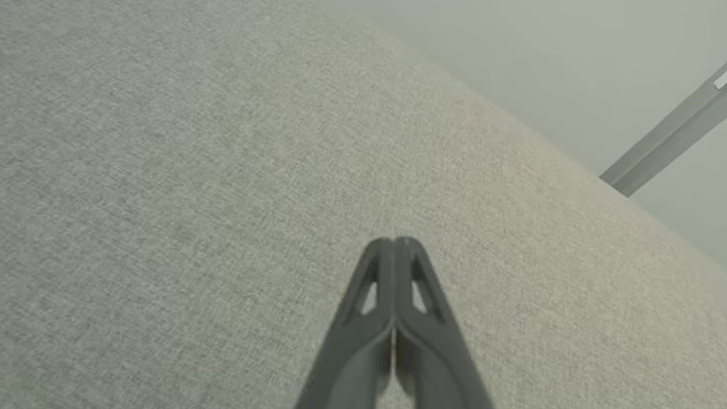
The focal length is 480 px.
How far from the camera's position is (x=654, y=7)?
633 millimetres

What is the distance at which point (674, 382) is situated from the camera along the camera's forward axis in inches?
10.66

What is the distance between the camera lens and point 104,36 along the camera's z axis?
0.807 ft

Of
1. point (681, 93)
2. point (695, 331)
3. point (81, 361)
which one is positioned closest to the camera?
point (81, 361)

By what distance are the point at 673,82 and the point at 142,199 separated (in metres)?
0.748

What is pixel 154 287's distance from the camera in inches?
6.71

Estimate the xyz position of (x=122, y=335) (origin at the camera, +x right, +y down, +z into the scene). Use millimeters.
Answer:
(-79, 43, 156)

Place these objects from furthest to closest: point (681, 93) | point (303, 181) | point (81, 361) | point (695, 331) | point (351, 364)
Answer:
point (681, 93)
point (695, 331)
point (303, 181)
point (81, 361)
point (351, 364)

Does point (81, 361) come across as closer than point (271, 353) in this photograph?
Yes

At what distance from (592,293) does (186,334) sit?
24.2 centimetres

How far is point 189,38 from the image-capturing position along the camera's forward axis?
0.910 ft

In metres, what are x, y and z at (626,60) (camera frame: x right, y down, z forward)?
(0.378, -0.208, 0.679)

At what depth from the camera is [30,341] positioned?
14.4 cm

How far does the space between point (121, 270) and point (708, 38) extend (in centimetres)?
77.0

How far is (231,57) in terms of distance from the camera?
28.2cm

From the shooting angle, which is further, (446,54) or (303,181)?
(446,54)

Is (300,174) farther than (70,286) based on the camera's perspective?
Yes

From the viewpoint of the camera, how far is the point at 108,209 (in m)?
0.182

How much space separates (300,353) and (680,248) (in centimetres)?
41.4

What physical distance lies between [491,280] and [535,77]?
559mm

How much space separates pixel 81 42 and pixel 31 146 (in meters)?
0.076

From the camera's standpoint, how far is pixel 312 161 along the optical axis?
9.82 inches

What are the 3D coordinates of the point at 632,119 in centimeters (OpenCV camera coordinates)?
(41.5, -13.1, 72.4)
